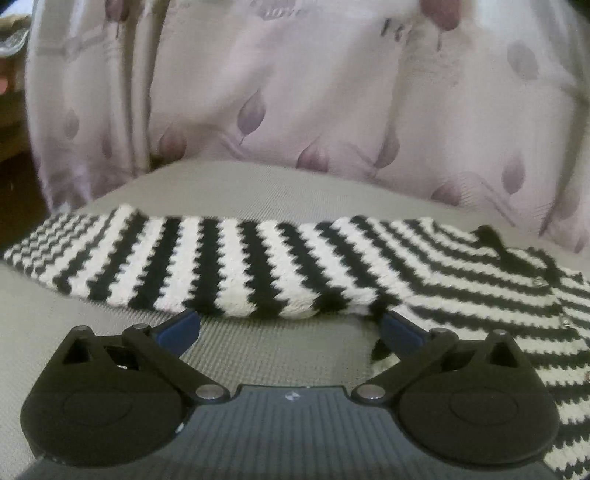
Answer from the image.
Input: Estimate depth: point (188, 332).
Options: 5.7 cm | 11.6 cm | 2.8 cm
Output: 11.6 cm
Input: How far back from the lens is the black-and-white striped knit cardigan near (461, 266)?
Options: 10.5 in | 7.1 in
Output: 10.5 in
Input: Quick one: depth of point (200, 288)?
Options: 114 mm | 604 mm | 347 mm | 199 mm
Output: 199 mm
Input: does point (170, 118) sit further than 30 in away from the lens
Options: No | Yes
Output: No
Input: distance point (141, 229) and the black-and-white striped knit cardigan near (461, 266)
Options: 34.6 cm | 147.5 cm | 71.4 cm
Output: 34.6 cm
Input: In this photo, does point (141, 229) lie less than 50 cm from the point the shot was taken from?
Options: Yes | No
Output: Yes
